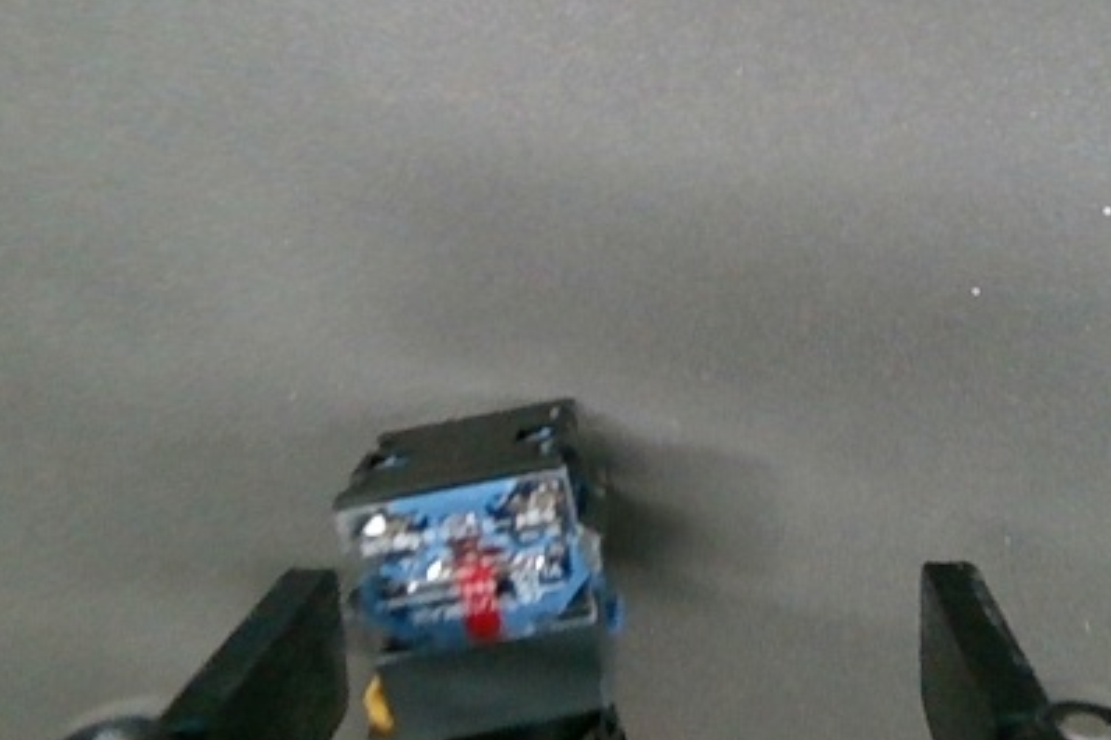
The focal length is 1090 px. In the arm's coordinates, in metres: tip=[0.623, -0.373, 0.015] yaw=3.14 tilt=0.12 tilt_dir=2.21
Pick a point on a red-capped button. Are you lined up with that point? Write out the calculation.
Red-capped button: pixel (501, 674)
Where the gripper would land: (634, 585)
Offset right in the picture ≈ -0.019 m
Offset up in the picture ≈ 0.005 m, after correcting for the viewing angle (in raw pixels, the point is below the landing spot)
Picture right, in the arm's axes = (cos(yaw), sin(yaw)) = (cos(3.14), sin(3.14)) = (-1.000, 0.002)
Picture up, in the arm's axes = (-sin(yaw), cos(yaw)) = (-0.002, -1.000)
Move = offset right × picture right + offset up × picture up = -0.019 × (-1.000, 0.002) + 0.005 × (-0.002, -1.000) = (0.019, -0.005) m
New position = tip + move = (0.623, -0.373) + (0.019, -0.005) = (0.642, -0.378) m
Distance to move = √(0.019² + (-0.005)²) = 0.01965 m
Lined up (within 0.02 m)? 0.01965 < 0.02, so yes
